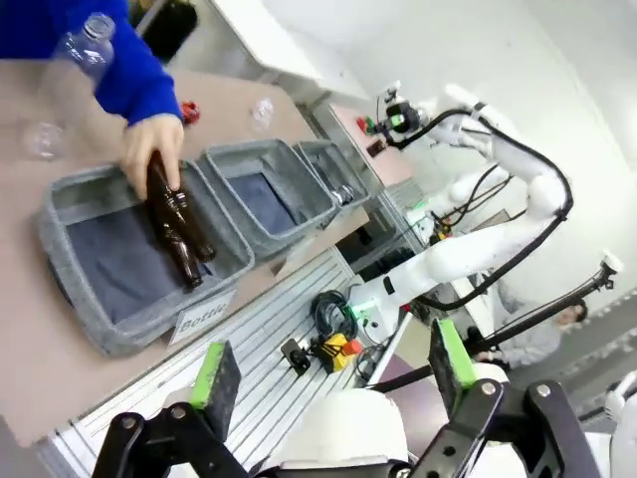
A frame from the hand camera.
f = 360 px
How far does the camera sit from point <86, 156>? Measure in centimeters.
49.6 cm or so.
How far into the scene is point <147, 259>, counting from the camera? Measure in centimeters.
50.5 cm from the camera.
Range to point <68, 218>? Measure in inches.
16.5 in, roughly.
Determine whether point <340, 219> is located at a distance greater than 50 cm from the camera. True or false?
true
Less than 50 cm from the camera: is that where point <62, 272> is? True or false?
true
